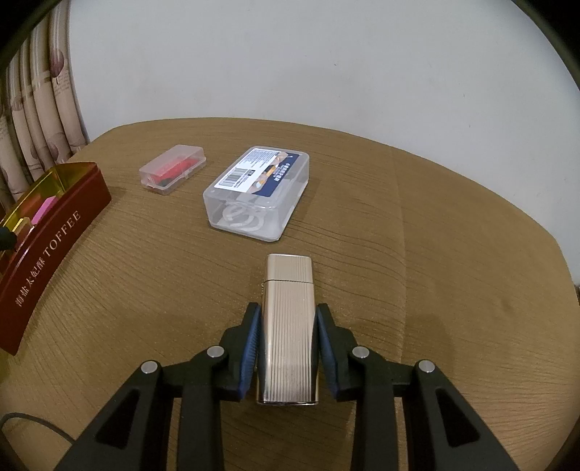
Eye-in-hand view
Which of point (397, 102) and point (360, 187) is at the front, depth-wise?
Point (360, 187).
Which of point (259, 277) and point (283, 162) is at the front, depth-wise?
Point (259, 277).
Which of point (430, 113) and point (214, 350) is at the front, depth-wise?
Point (214, 350).
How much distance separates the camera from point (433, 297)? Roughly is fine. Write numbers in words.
Twelve centimetres.
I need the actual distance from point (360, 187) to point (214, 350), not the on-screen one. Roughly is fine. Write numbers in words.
Eighteen centimetres.
